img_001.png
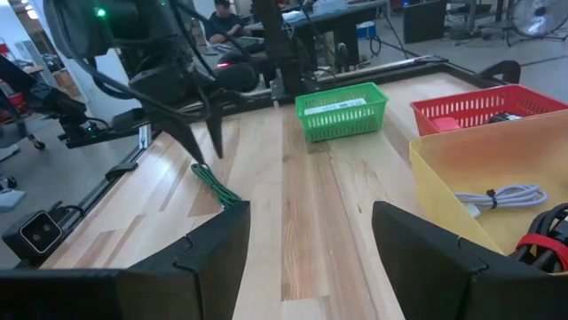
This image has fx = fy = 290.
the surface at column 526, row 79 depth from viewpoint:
258.9 centimeters.
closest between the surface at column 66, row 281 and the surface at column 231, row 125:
The surface at column 66, row 281.
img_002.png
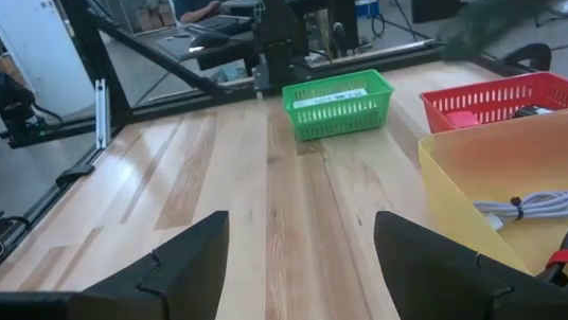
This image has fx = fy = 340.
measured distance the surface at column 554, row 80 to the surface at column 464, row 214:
26.9 centimeters.
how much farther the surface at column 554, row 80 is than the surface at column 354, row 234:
7.7 centimeters.
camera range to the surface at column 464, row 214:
25.1 centimeters.
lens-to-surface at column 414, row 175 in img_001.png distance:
32.0 centimeters.
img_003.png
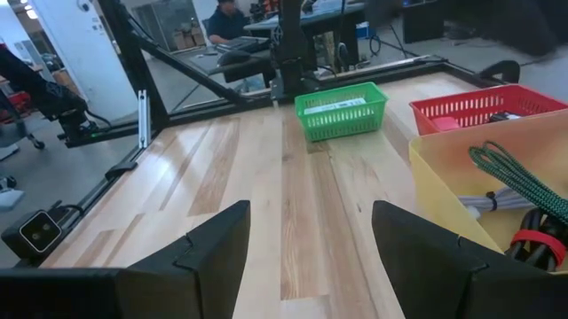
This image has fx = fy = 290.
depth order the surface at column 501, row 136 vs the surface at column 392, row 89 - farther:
The surface at column 392, row 89.
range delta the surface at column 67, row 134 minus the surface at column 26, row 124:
-268.1 centimeters.
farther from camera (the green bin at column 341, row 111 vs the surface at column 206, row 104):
The surface at column 206, row 104.
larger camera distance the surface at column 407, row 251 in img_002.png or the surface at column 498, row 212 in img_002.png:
The surface at column 498, row 212 in img_002.png.
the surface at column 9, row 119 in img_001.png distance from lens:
335.9 centimeters.
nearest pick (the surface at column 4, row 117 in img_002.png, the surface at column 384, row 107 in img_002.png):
The surface at column 384, row 107 in img_002.png.
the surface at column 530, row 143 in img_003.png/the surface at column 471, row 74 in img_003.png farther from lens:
The surface at column 471, row 74 in img_003.png.
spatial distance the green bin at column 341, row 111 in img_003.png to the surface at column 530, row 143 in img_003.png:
24.6 centimeters.
